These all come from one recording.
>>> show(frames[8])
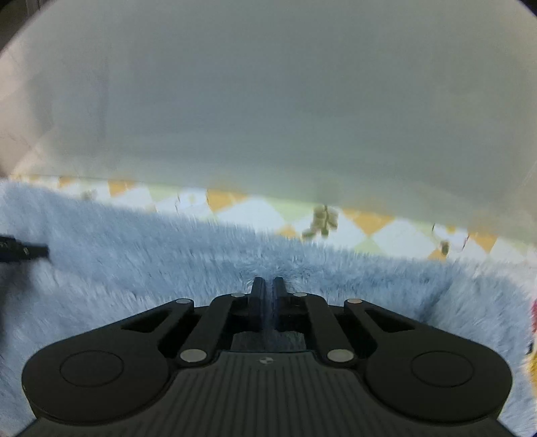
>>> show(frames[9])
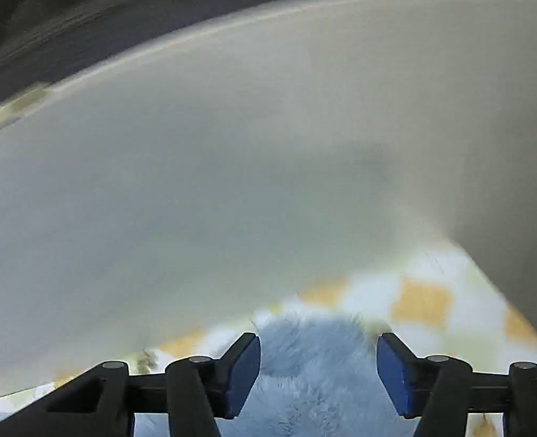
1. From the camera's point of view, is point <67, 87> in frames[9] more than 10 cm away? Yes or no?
yes
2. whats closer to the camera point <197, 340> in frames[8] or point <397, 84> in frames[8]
point <197, 340> in frames[8]
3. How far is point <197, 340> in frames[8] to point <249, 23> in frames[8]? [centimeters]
19.2 cm
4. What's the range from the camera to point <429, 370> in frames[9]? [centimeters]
8.9 cm
